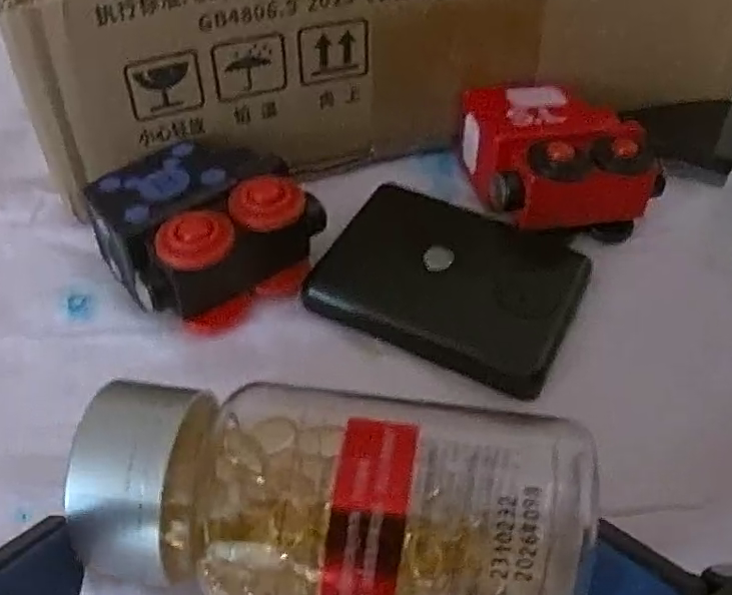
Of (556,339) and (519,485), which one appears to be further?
(556,339)

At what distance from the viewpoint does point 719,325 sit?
0.647 feet

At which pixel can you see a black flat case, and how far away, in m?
(448, 285), 0.194 m

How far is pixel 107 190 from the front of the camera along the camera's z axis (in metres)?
0.19

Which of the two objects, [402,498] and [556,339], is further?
[556,339]

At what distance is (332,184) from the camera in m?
0.23

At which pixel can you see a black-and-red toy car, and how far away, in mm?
(207, 245), 173 mm

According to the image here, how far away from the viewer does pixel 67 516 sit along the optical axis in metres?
0.12

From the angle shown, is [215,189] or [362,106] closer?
[215,189]

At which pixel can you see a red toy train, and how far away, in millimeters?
(558, 155), 197 millimeters

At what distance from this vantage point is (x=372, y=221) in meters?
0.21

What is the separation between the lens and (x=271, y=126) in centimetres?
21.5

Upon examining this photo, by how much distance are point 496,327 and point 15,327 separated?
5.10 inches

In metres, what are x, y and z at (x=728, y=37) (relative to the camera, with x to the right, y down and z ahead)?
(0.131, -0.095, 0.236)

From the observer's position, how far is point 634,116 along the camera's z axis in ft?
0.81

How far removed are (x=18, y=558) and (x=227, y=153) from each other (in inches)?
5.02

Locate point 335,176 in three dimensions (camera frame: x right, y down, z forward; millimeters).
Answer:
(-9, -38, 233)

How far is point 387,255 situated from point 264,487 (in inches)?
3.68

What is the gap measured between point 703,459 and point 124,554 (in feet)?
0.44

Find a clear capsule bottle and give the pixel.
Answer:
(337, 512)

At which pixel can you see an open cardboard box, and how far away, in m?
[388,45], 0.206 m

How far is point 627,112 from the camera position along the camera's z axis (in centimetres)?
25.0
